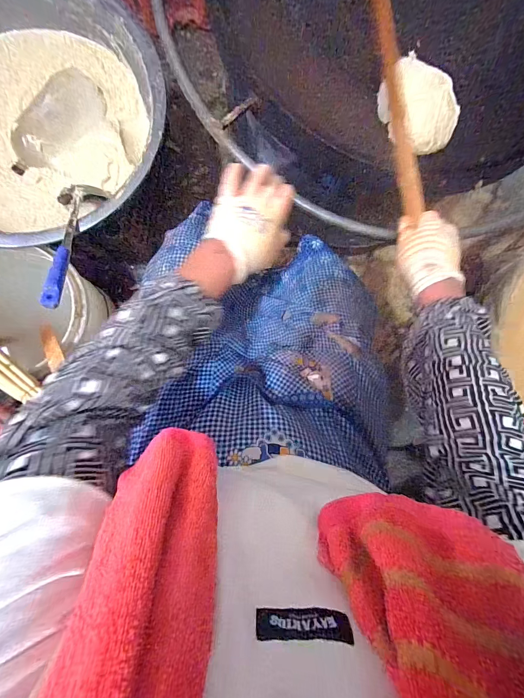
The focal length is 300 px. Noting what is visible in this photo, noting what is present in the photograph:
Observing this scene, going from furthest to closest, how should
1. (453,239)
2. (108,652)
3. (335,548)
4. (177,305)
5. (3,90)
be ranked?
(3,90), (453,239), (177,305), (335,548), (108,652)

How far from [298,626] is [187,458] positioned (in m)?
0.109

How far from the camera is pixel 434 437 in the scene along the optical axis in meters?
0.322

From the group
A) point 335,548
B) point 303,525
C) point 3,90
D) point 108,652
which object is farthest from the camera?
point 3,90

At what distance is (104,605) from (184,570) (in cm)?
3.6

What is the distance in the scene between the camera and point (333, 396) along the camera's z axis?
43.7cm

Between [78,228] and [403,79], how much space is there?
556 mm

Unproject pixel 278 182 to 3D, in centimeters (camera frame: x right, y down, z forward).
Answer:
(2.2, -22.8, 41.5)

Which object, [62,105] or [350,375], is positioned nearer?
[350,375]

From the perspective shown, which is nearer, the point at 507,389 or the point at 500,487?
the point at 500,487

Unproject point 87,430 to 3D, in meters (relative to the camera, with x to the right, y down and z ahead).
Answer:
(-0.136, 0.064, 0.237)

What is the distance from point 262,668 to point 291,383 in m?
0.317

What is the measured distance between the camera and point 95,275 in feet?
1.973

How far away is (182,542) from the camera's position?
159 millimetres

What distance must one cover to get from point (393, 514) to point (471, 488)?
4.27 inches

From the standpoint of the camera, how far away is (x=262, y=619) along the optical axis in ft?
0.519

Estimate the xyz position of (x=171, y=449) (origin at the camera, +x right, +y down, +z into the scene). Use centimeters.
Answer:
(-6.1, 6.8, 20.5)

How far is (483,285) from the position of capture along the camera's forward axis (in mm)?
599

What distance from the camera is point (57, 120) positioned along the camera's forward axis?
24.55 inches

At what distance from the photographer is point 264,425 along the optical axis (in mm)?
360

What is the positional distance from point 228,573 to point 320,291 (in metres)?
0.428

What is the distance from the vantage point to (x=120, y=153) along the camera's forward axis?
2.110 ft

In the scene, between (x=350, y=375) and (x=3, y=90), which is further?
(x=3, y=90)
